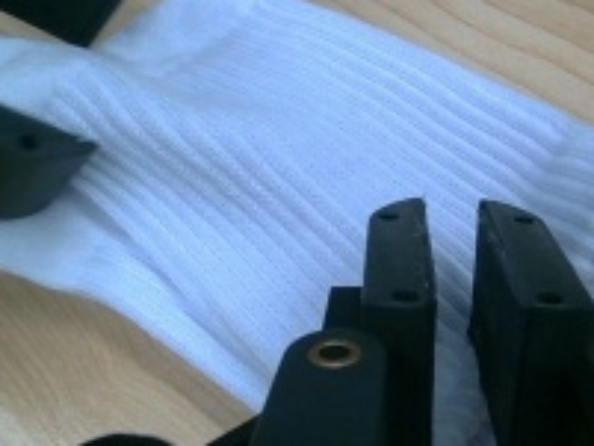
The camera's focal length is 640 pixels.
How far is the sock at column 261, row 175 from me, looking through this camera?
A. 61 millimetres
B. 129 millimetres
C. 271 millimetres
B
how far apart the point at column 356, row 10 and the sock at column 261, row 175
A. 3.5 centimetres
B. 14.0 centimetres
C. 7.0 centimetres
C
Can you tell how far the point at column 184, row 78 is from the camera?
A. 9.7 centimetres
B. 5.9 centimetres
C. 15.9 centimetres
C
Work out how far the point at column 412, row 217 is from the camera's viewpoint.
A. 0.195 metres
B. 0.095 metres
B
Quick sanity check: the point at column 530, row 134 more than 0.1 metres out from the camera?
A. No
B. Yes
B
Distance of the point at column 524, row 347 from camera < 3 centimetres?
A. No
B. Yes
A
